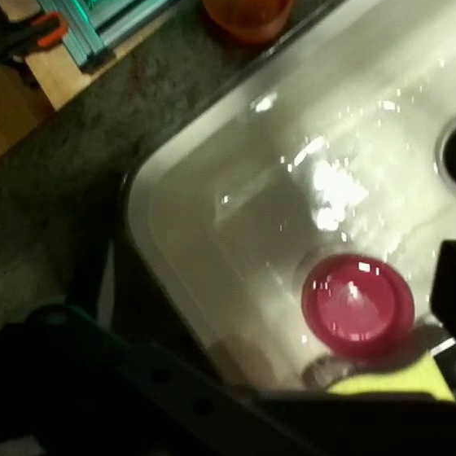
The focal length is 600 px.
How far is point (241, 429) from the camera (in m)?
0.078
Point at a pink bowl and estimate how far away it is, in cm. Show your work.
Position in the image: (358, 306)
Opposite edges: (323, 343), (392, 267)
Size in pixels = √((392 − 323)² + (343 − 267)²) = 103 px
True size ≈ 12.2 cm
Depth = focal length × true size / size in pixels = 600 × 12.2 / 103 = 71.1 cm
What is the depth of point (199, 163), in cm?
65.5
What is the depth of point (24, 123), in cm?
155.1
